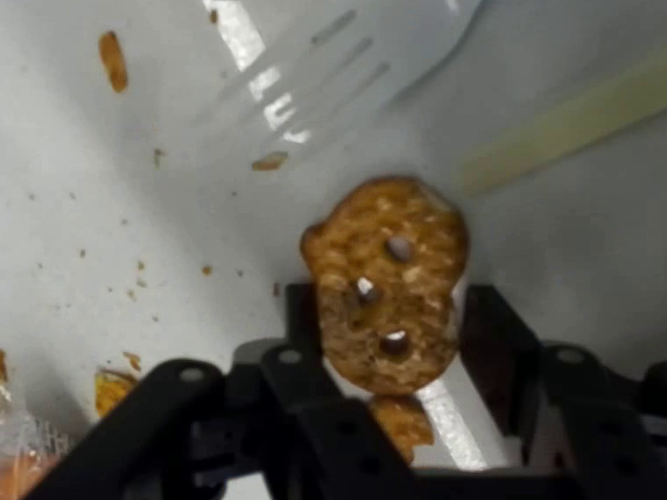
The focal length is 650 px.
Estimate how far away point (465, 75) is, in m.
0.147
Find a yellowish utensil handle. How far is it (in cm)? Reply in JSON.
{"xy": [645, 91], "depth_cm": 14.3}
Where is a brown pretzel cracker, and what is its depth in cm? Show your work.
Position in the image: (395, 275)
Edges: (370, 179), (416, 391)
Size in pixels = sqrt((416 - 370)^2 + (391 - 179)^2) = 217 px
Real size ≈ 5.6 cm
Distance from the camera = focal length * real size / size in pixels = 650 * 5.6 / 217 = 16.8 cm
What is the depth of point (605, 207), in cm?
15.6
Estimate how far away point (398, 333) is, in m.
0.165
